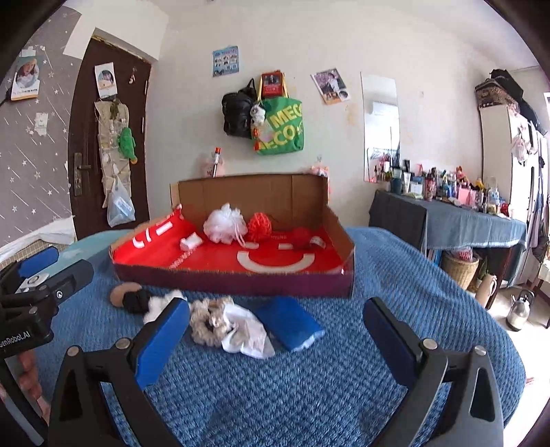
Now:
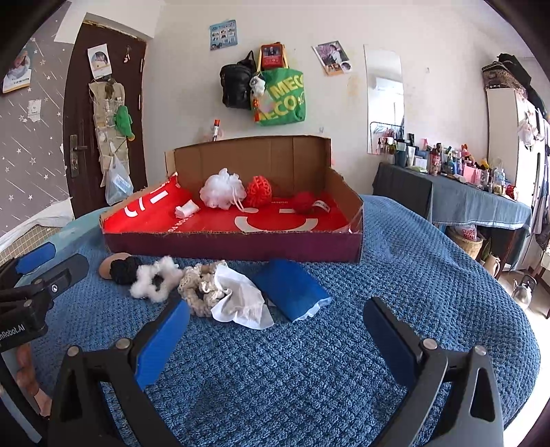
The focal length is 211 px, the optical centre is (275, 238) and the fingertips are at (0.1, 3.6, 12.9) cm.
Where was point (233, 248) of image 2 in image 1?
[237, 285]
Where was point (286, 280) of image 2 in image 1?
[285, 315]
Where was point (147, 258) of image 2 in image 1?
[156, 290]
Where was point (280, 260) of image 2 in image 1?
[280, 297]
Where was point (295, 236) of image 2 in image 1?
[293, 277]
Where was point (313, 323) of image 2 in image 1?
[309, 352]
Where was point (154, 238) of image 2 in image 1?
[164, 273]
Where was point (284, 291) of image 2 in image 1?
[284, 325]
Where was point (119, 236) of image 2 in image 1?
[129, 267]
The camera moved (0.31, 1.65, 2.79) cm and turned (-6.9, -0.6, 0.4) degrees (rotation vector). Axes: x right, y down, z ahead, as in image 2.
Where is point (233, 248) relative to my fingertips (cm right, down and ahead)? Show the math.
In image 1: (237, 285)
Lens distortion: too large to triangulate
Depth ~ 22.8 cm
Right of the camera = (x - centre x) * depth / focal length = (233 - 275) * 22.8 / 211 = -4.5 cm
Down from the camera = (y - centre y) * depth / focal length = (248 - 238) * 22.8 / 211 = 1.1 cm
From the fingertips = (right, down, depth) - fingertips = (-4.5, 1.1, 22.8) - (0.1, 3.6, 12.9) = (-4.6, -2.5, 9.9) cm
Between the fingers? no
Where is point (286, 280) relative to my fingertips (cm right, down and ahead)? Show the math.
In image 1: (285, 315)
Lens distortion: small
Without the rotation = (285, 315) rotated by (6.9, 0.6, -0.4) degrees = (287, 287)
Parallax in y = 287 - 280 = 7 px, too small to triangulate
Depth ~ 18.8 cm
Right of the camera = (x - centre x) * depth / focal length = (286 - 275) * 18.8 / 211 = 1.0 cm
Down from the camera = (y - centre y) * depth / focal length = (280 - 238) * 18.8 / 211 = 3.7 cm
From the fingertips = (right, down, depth) - fingertips = (1.0, 3.7, 18.8) - (0.1, 3.6, 12.9) = (0.9, 0.1, 5.9) cm
Between the fingers? no
